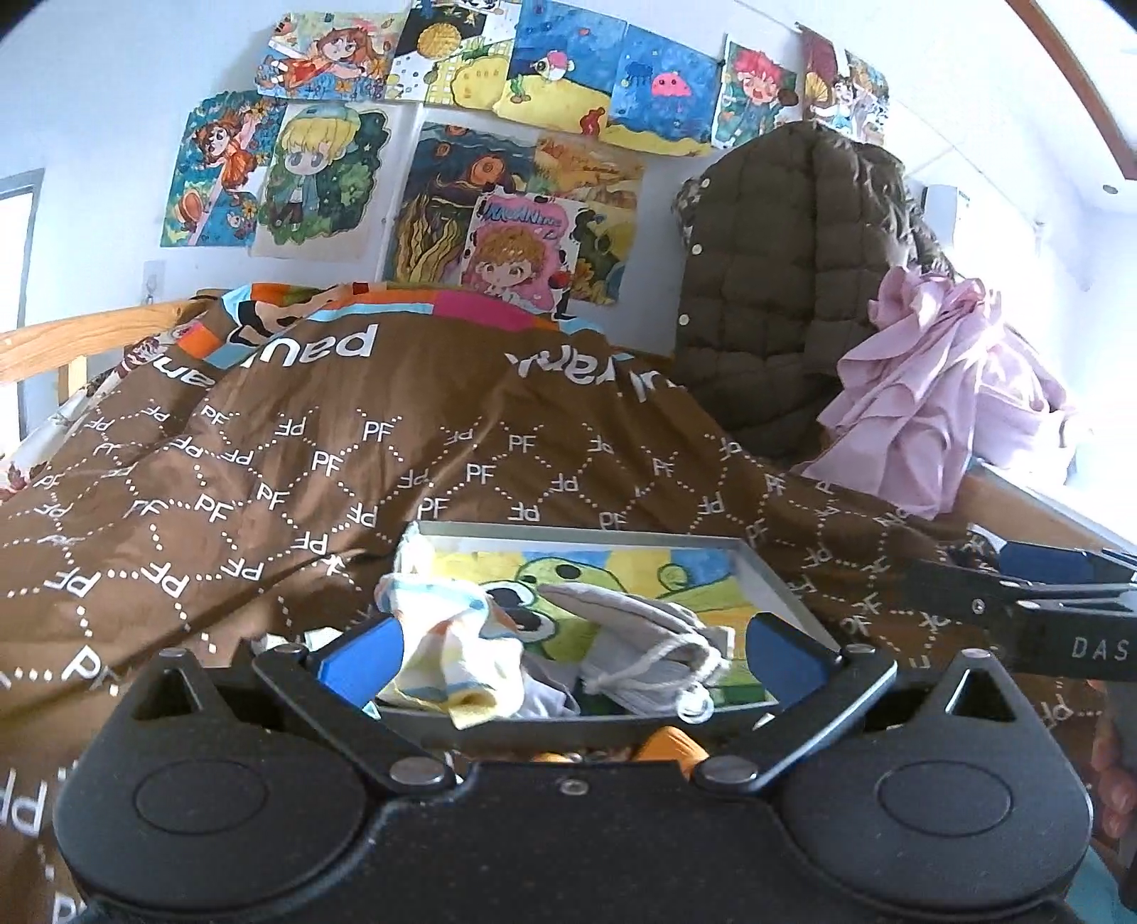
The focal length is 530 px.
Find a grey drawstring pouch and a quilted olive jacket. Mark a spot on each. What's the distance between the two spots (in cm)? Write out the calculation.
Grey drawstring pouch: pixel (640, 633), depth ≈ 34.0 cm
Quilted olive jacket: pixel (789, 285), depth ≈ 79.4 cm
Offset across the image ≈ 54.0 cm
Depth offset = 79.4 - 34.0 = 45.4 cm
Total distance = sqrt(offset across the image^2 + depth offset^2) = sqrt(54.0^2 + 45.4^2) = 70.5 cm
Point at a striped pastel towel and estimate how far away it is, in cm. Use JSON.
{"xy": [455, 640], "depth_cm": 31.1}
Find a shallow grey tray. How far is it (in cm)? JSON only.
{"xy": [772, 583], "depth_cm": 49.9}
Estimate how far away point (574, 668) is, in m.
0.388
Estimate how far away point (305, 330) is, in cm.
66.2
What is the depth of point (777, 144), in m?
0.777
